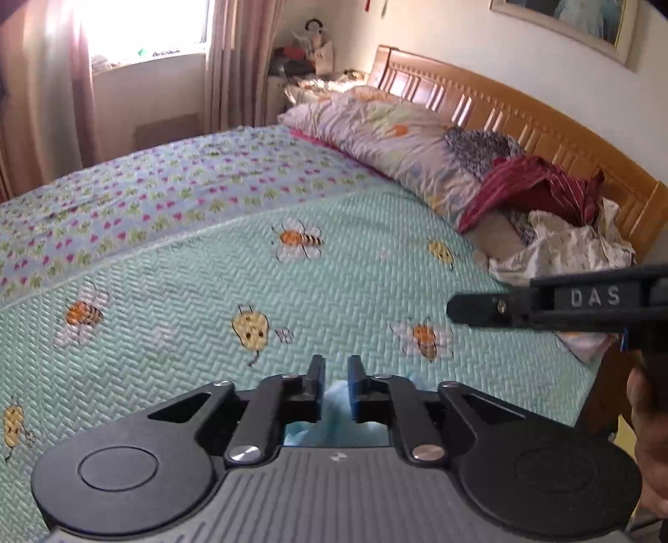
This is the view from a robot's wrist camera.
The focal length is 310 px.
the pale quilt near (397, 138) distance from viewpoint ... 109.1 centimeters.
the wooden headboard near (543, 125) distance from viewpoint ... 97.3 centimeters.
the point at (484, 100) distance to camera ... 114.6 centimeters.
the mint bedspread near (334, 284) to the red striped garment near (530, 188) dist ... 68.3 centimeters.
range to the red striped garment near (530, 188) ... 80.2 centimeters.
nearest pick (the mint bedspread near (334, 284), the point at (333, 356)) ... The point at (333, 356).
